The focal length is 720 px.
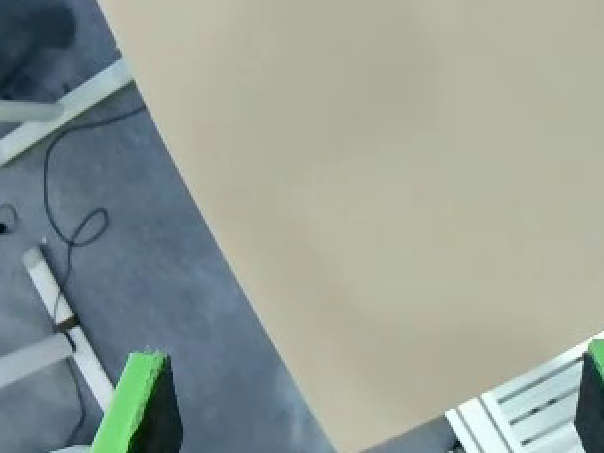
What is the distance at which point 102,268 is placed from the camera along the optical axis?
1772mm

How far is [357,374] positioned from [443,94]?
27.6 centimetres

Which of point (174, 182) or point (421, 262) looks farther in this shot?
point (174, 182)

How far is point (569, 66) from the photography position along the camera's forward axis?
0.604 metres

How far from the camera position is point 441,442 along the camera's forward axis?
160.0 cm

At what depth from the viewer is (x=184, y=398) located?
1757mm

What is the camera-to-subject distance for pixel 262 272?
700mm

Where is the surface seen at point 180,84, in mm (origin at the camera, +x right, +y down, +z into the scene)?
(-122, -139, 704)

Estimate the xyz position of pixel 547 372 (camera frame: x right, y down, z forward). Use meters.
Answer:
(0.273, 0.168, 0.774)

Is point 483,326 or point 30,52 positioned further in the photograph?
point 30,52

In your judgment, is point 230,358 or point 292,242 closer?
point 292,242

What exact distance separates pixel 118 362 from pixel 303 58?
4.324 feet

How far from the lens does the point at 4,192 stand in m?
1.832

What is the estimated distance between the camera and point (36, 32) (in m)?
1.626

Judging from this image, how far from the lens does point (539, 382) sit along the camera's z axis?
2.548 ft

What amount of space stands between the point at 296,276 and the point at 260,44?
224 millimetres

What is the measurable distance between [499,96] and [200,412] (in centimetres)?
133.6

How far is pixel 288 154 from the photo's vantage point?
681 millimetres

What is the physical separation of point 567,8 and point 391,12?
6.37 inches

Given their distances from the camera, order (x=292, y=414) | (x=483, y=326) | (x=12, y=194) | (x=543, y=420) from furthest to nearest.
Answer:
(x=12, y=194) → (x=292, y=414) → (x=543, y=420) → (x=483, y=326)

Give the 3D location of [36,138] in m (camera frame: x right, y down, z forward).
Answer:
(-0.674, -0.211, 1.742)

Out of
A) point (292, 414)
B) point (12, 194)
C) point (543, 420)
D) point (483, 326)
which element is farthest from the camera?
point (12, 194)

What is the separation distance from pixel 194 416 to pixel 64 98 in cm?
83.9
